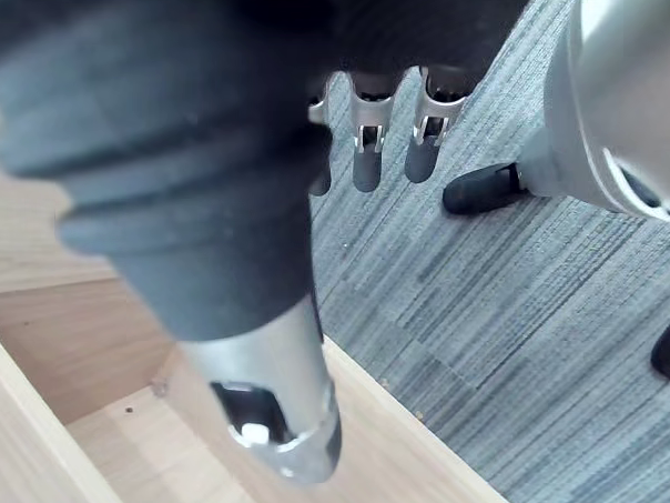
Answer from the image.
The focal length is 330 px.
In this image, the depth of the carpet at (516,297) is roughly 54.6 centimetres.
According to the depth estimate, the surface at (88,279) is 41.9 centimetres from the camera.
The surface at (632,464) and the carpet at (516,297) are 30.7 centimetres apart.
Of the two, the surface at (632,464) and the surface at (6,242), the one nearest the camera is the surface at (6,242).
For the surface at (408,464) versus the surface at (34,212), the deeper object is the surface at (408,464).
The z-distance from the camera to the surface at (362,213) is 62.6 centimetres.
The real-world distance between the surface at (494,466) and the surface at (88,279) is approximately 69.6 centimetres.
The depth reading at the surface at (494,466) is 57.1 centimetres.
